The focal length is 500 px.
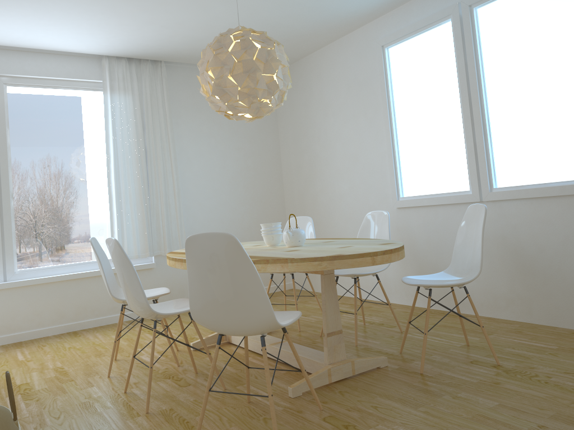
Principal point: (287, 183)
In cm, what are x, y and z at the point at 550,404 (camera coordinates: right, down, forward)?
(117, 98, 220)

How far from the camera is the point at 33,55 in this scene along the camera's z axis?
477 centimetres

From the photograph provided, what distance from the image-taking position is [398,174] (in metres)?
4.54

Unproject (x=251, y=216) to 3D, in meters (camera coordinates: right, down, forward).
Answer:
(-0.42, 0.39, 5.91)

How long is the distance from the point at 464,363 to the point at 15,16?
413 cm

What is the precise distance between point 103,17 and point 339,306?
11.0 ft

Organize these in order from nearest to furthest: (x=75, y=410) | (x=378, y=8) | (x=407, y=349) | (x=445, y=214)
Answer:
(x=75, y=410) < (x=407, y=349) < (x=445, y=214) < (x=378, y=8)

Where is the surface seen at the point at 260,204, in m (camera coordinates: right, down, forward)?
(-0.32, 0.25, 5.99)

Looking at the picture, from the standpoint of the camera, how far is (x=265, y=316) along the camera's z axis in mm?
2040

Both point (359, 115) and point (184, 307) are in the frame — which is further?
point (359, 115)

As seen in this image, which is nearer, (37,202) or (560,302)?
(560,302)

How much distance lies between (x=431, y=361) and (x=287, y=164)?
3534 mm

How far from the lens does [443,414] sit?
7.20 feet

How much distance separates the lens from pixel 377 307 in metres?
4.59

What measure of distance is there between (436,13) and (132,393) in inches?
141

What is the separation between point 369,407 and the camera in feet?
7.67

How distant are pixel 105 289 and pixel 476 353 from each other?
3525 millimetres

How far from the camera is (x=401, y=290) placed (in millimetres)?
4604

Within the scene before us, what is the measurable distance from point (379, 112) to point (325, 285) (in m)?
2.43

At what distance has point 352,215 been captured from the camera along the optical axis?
513 cm

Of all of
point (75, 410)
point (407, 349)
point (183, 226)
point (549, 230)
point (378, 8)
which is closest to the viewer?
point (75, 410)

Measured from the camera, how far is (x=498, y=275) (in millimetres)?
3767

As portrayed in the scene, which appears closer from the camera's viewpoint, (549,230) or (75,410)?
(75,410)
